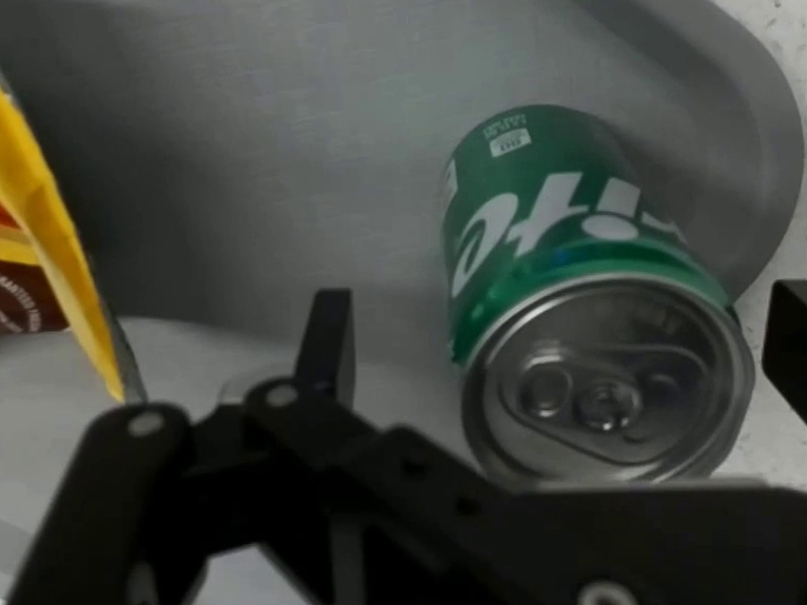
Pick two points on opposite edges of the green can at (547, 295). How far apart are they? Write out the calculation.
Physical size: about 5.0 cm
Endpoints: (449, 304), (719, 282)
Size in pixels = sqrt((719 - 449)^2 + (304 - 282)^2) = 271 px
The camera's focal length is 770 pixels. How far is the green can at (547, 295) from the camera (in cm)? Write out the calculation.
Depth = focal length * physical size / size in pixels = 770 * 5.0 / 271 = 14.2 cm
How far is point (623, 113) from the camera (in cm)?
22.7
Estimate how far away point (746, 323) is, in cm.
26.1
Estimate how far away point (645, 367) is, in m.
0.140
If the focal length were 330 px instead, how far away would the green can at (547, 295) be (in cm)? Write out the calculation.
Depth = focal length * physical size / size in pixels = 330 * 5.0 / 271 = 6.1 cm
